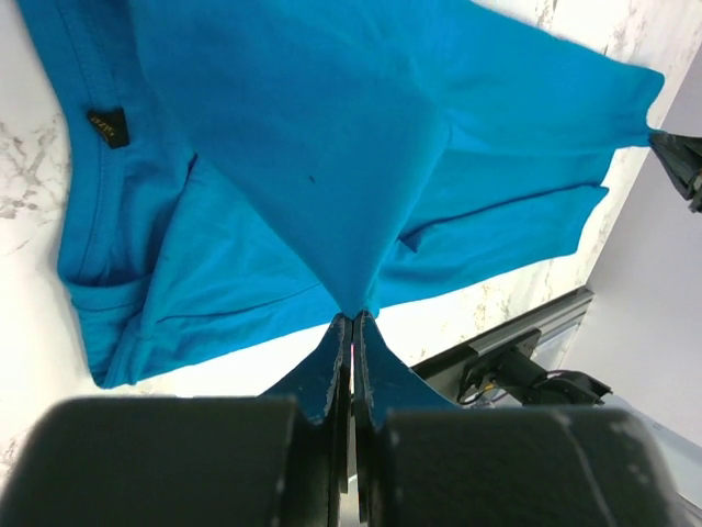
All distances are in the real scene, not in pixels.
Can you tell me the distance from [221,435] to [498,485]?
2.0 cm

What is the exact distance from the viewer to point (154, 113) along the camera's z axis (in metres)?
0.209

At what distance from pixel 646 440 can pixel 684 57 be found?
29.86 inches

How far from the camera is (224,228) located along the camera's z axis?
25.6 cm

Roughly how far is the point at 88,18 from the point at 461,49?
23.7cm

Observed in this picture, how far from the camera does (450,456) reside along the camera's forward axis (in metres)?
0.031

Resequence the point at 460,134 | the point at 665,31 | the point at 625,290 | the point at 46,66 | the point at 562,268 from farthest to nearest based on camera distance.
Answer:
the point at 625,290, the point at 562,268, the point at 665,31, the point at 460,134, the point at 46,66

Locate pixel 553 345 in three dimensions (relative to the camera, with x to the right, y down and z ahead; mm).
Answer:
(379, 155, 827)

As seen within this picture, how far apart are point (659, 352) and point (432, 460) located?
93.7 cm

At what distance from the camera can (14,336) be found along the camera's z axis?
8.64 inches

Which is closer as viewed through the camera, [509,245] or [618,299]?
[509,245]

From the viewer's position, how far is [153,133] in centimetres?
21.2

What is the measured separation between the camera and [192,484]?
0.099 ft

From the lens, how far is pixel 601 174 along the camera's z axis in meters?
0.575

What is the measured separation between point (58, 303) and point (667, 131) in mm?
815

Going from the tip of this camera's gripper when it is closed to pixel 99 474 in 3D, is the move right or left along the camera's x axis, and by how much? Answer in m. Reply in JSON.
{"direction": "left", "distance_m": 0.017}

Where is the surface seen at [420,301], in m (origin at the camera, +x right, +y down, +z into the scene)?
(0.066, 0.038, 0.450)

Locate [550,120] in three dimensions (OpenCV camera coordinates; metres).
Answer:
(0.191, -0.144, 0.425)

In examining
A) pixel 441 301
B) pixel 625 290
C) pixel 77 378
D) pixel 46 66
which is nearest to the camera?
pixel 46 66

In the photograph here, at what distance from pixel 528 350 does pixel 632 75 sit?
16.87 inches

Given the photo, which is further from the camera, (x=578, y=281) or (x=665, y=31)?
(x=578, y=281)

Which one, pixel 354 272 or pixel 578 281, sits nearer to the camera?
pixel 354 272

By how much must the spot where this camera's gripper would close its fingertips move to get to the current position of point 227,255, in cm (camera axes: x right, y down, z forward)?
(-7.9, -2.5, 11.7)

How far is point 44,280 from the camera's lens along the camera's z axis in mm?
216

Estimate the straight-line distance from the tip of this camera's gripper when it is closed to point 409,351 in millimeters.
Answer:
354

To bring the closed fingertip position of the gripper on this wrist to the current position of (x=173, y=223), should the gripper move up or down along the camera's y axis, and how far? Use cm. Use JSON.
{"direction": "up", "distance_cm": 4.1}

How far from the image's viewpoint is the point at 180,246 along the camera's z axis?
239mm
